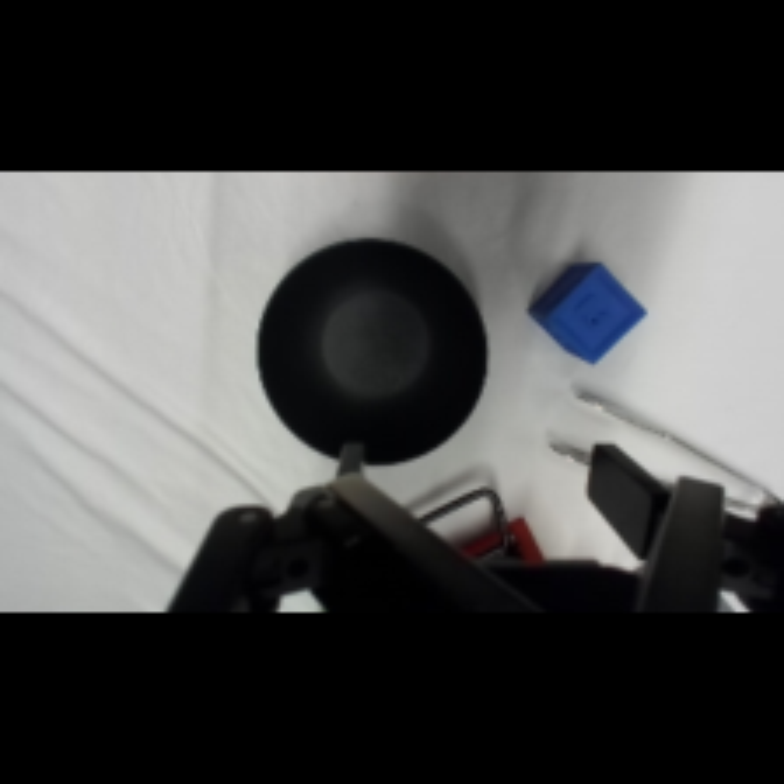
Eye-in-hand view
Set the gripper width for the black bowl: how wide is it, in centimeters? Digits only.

17.9

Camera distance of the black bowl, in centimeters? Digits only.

37.9

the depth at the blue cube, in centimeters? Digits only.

32.7

